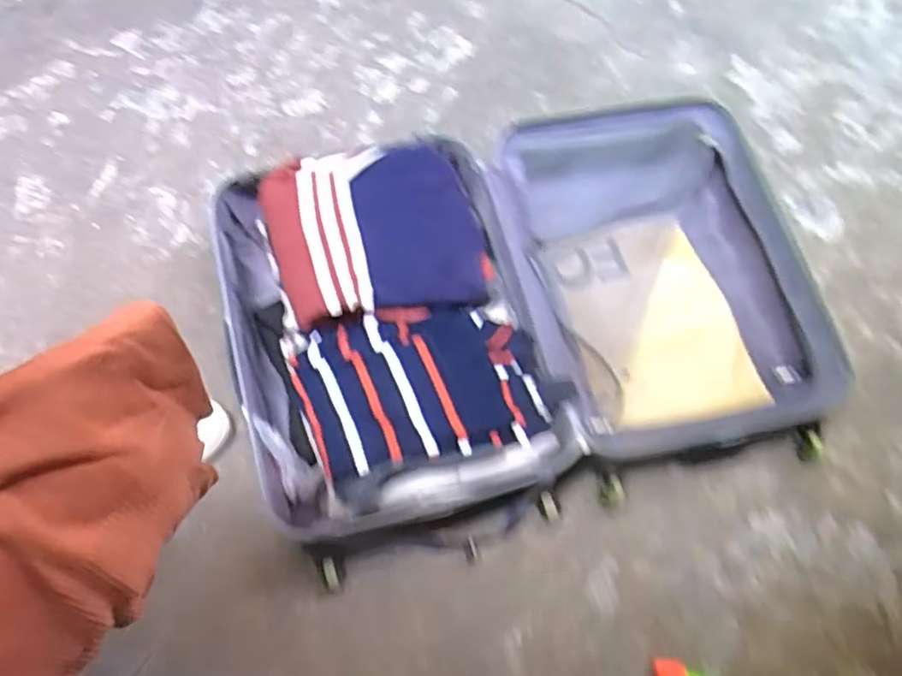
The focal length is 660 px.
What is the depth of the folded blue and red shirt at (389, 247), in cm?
102.6
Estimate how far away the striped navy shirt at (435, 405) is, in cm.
94.6
